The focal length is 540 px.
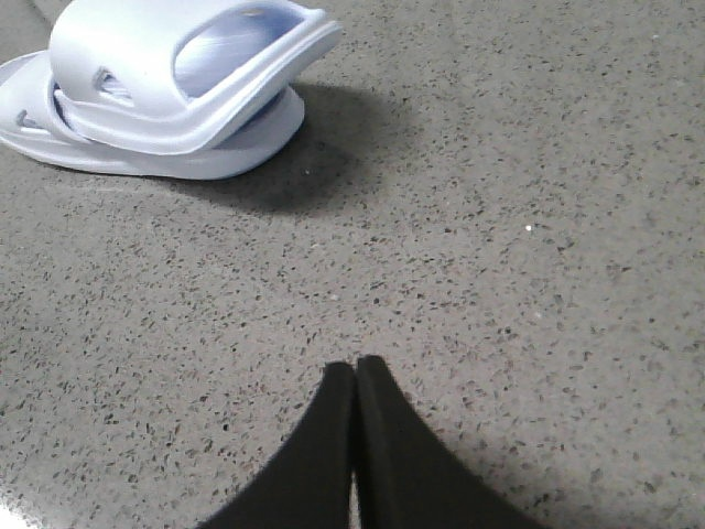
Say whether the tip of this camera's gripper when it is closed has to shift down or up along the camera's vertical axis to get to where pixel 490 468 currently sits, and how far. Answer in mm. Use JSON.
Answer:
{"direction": "down", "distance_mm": 32}

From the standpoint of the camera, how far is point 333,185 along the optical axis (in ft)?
0.869

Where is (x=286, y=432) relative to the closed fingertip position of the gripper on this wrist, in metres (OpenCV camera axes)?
(-0.025, 0.030, 0.070)

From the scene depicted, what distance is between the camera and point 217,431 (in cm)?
19.5

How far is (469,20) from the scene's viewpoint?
0.327 metres

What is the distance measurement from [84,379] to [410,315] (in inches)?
5.53

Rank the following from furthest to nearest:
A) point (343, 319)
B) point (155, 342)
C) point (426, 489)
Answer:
point (155, 342) → point (343, 319) → point (426, 489)

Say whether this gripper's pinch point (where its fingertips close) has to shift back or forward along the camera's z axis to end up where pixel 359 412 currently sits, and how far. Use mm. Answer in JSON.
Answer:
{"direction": "back", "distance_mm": 26}

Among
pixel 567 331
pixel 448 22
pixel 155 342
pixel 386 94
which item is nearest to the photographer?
pixel 567 331

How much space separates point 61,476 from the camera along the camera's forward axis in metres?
0.202

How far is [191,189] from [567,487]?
232 mm

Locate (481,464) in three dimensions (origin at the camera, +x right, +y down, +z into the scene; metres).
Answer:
(0.037, 0.063, 0.162)

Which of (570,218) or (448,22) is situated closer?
(570,218)

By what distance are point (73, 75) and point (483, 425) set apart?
0.233 metres

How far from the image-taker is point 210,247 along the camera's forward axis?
26.1 cm

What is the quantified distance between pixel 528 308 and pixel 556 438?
0.047 m

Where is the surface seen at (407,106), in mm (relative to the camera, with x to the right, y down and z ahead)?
(27, -79, 290)

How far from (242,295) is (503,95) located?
162mm

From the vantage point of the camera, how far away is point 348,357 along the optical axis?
7.84 inches

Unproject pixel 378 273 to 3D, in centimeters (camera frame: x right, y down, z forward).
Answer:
(0.9, 0.8, 22.1)

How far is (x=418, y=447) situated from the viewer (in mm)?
79

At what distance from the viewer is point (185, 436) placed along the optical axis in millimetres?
197

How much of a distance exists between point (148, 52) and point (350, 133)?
10.9 cm

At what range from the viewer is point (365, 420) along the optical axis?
8.9 centimetres

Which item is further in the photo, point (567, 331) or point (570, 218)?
point (570, 218)

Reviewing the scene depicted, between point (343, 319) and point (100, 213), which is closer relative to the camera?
point (343, 319)

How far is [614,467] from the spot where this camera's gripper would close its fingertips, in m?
0.084
